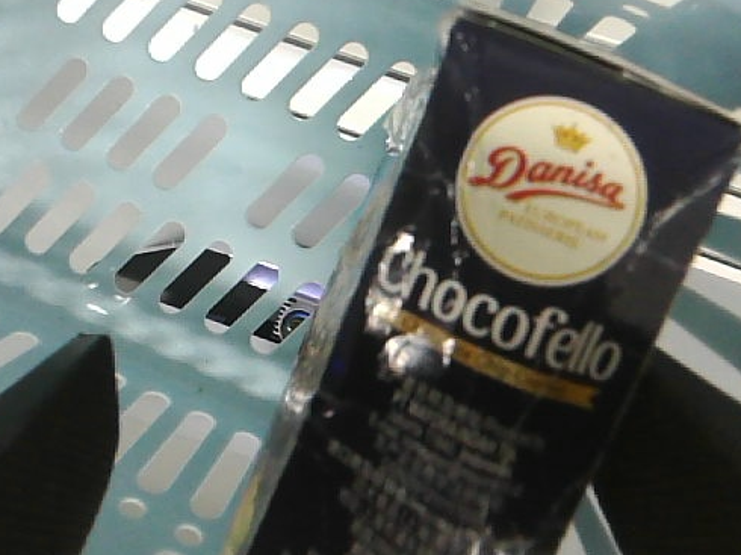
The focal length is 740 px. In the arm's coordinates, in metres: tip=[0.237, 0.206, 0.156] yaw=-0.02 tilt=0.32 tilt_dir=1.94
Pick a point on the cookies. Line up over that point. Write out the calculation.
Cookies: at (513, 312)
Where the gripper would land: (349, 386)
Gap right in the picture ≈ 0.023 m
Gap up in the picture ≈ 0.018 m
Picture right, in the arm's axes = (cos(yaw), sin(yaw)) = (cos(-0.02), sin(-0.02)) = (1.000, -0.020)
Picture up, in the arm's axes = (-sin(yaw), cos(yaw)) = (0.020, 1.000)
Move = gap right * picture right + gap up * picture up = 0.023 * (1.000, -0.020) + 0.018 * (0.020, 1.000) = (0.023, 0.018) m
Goal = tip + move = (0.237, 0.206) + (0.023, 0.018) = (0.260, 0.224) m
Length of the move = sqrt(0.023^2 + 0.018^2) = 0.029 m
Lined up already (within 0.02 m)? 0.029 >= 0.02, so no
